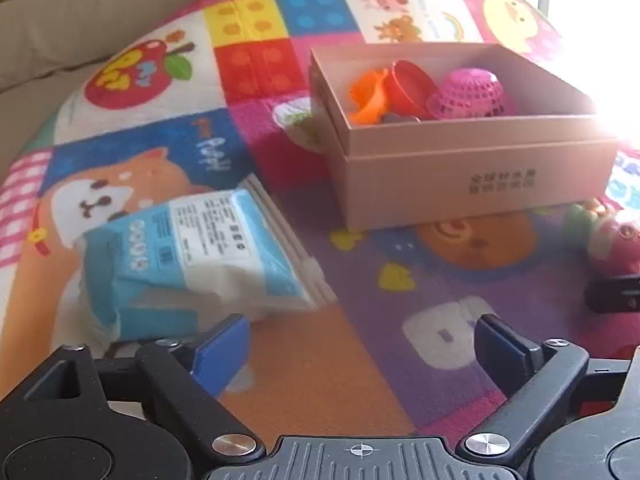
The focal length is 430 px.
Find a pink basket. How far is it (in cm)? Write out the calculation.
Location: (468, 94)
Edges: (432, 95), (504, 91)
Size in pixels = sqrt((504 - 432)^2 + (95 - 91)^2) = 72 px
Actual size ≈ 6.4 cm
Depth = focal length * actual size / size in pixels = 430 * 6.4 / 72 = 38.2 cm
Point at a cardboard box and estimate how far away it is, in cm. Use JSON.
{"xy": [394, 175], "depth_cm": 24.4}
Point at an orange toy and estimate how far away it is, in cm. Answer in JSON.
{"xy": [366, 91], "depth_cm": 38.4}
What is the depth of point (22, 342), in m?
0.18
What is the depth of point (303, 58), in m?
0.50
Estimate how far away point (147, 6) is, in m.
1.00
